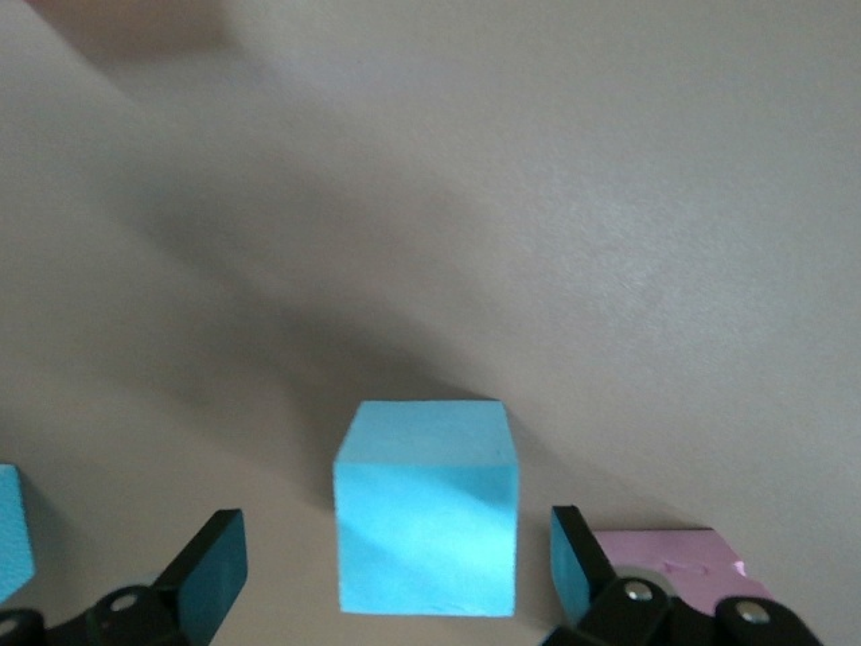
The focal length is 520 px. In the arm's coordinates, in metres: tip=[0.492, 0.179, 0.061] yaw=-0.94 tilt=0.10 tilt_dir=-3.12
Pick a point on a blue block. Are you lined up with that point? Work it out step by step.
Blue block: pixel (425, 470)
Where the gripper would land: (401, 502)
Offset right in the image ≈ 0.008 m
Offset up in the image ≈ 0.011 m
Image right, in the arm's axes = (cos(yaw), sin(yaw)) = (cos(-0.94), sin(-0.94)) = (0.590, -0.808)
Image up, in the arm's axes = (-sin(yaw), cos(yaw)) = (0.808, 0.590)
Move = offset right × image right + offset up × image up = 0.008 × (0.590, -0.808) + 0.011 × (0.808, 0.590) = (0.014, 0.000) m
New position = tip + move = (0.492, 0.179) + (0.014, 0.000) = (0.506, 0.179) m
Length of the move = √(0.014² + 0.000²) = 0.014 m
Lined up (within 0.02 m)? 0.014 < 0.02, so yes
